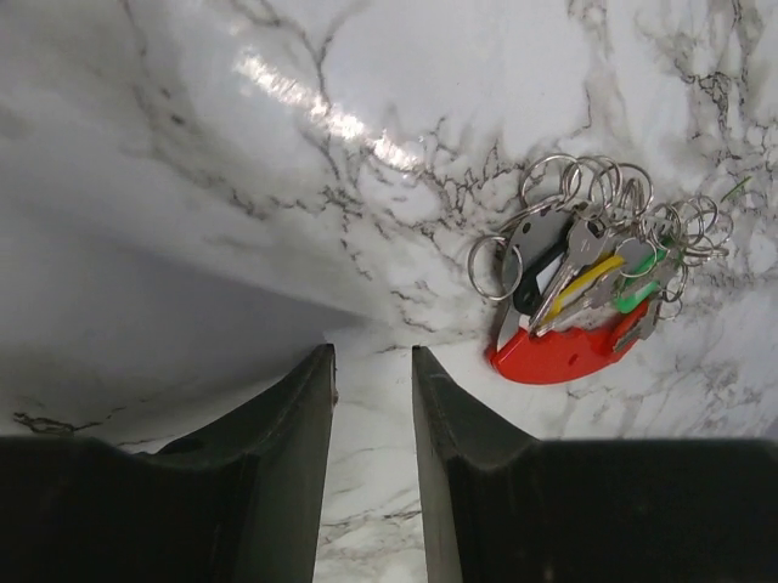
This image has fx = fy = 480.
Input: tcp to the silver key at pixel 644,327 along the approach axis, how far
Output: 7 cm
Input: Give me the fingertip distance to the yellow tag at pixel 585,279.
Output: 11 cm
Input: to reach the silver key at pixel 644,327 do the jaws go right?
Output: yes
